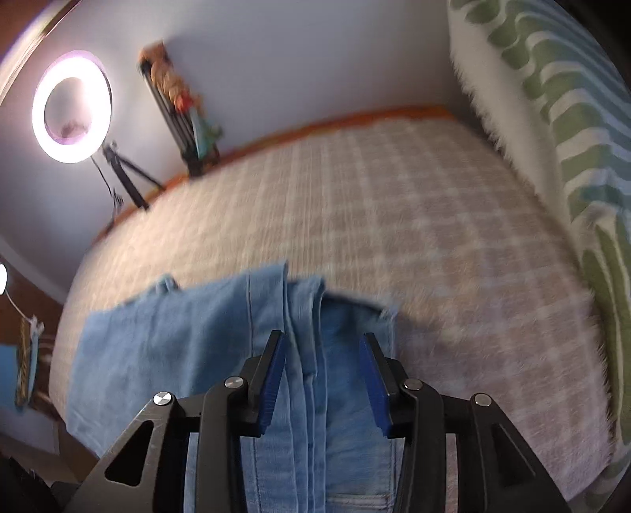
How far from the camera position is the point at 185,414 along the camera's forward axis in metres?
0.062

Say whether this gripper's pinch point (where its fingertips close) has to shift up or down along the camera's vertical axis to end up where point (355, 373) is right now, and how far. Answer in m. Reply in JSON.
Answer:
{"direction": "down", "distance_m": 0.029}

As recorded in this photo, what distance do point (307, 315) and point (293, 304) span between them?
13 mm

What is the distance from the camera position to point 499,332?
0.139 metres

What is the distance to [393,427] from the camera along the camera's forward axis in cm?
6.1

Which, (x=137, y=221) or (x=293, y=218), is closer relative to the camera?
(x=293, y=218)

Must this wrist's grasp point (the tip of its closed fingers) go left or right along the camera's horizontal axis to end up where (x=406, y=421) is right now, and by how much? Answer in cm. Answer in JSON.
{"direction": "right", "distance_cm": 2.6}

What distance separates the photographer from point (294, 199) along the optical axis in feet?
0.950

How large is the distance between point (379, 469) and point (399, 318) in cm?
10.9

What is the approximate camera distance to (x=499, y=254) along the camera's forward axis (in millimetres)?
170

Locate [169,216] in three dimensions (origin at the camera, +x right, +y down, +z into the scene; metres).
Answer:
(-0.279, -0.106, 0.394)

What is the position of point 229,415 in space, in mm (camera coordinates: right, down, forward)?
(-26, 42, 59)

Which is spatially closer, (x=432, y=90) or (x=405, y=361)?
(x=405, y=361)

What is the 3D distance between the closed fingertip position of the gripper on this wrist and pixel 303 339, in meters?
0.026

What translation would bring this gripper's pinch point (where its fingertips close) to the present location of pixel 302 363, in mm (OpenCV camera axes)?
(-10, 23, 20)

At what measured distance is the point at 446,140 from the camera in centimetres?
27.9

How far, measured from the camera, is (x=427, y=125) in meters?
0.312

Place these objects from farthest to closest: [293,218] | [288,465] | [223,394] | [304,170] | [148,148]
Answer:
[148,148]
[304,170]
[293,218]
[288,465]
[223,394]

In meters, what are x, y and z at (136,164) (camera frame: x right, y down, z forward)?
(-0.446, -0.265, 0.437)

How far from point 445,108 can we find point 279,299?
1.555 feet

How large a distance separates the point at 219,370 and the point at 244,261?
124 millimetres

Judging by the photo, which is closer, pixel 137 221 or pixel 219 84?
pixel 219 84

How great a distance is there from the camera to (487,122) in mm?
255

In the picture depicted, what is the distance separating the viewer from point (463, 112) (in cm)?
32.6

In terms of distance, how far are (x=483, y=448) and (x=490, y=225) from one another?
21.3 centimetres

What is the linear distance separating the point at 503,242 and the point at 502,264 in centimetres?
2.6

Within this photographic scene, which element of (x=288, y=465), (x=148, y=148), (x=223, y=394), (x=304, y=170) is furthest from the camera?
(x=148, y=148)
